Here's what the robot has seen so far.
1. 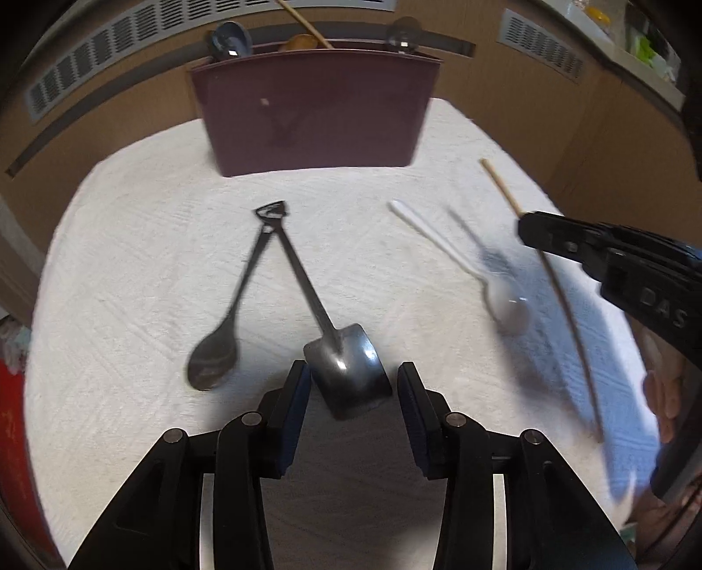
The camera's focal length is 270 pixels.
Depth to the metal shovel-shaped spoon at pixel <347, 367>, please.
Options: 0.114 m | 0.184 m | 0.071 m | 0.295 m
0.114 m
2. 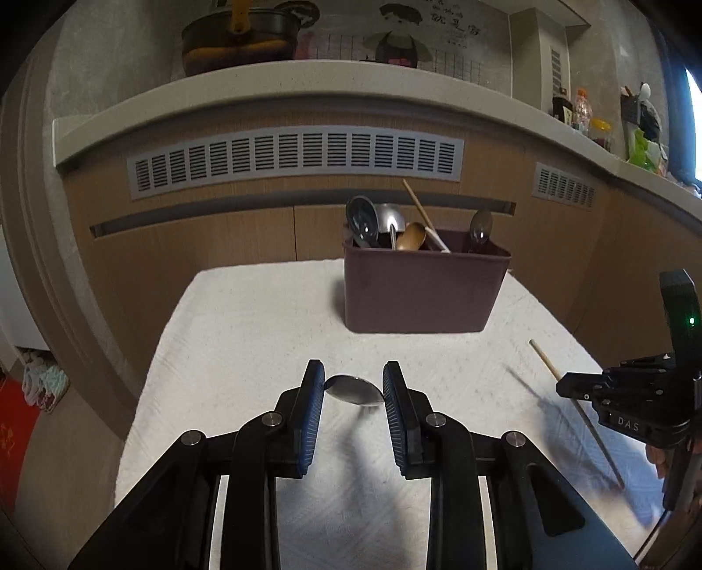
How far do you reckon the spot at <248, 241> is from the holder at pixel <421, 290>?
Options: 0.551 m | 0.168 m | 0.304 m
0.304 m
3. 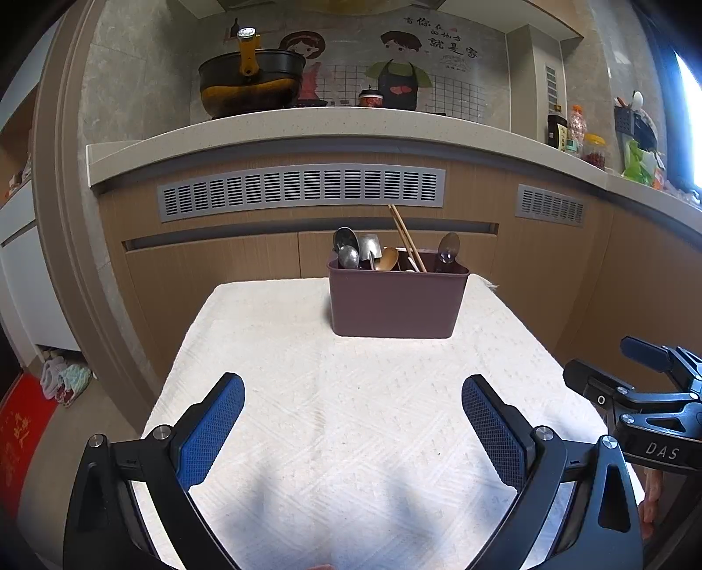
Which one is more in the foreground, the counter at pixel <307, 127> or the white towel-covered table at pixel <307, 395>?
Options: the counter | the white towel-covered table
the white towel-covered table
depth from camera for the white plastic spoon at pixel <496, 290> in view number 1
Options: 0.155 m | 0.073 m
0.155 m
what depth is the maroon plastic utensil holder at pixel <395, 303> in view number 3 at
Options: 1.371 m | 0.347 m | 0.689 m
0.347 m
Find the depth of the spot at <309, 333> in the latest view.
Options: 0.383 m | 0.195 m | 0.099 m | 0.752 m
0.383 m
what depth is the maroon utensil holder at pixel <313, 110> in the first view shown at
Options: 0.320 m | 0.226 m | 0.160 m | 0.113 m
0.160 m
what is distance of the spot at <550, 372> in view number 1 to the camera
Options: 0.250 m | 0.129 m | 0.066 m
0.129 m
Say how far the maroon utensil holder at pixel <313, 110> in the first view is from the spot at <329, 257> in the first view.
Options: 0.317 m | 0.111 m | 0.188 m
0.111 m
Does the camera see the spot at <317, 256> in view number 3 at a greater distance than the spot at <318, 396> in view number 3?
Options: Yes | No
Yes
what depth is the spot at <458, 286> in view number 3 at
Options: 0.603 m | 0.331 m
0.331 m
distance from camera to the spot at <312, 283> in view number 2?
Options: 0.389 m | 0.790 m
0.389 m
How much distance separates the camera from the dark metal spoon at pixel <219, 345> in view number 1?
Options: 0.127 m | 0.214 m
0.127 m
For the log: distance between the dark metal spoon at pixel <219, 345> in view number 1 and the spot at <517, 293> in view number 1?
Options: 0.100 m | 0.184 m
0.184 m
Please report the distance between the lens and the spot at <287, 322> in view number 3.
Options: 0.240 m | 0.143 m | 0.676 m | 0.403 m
0.403 m
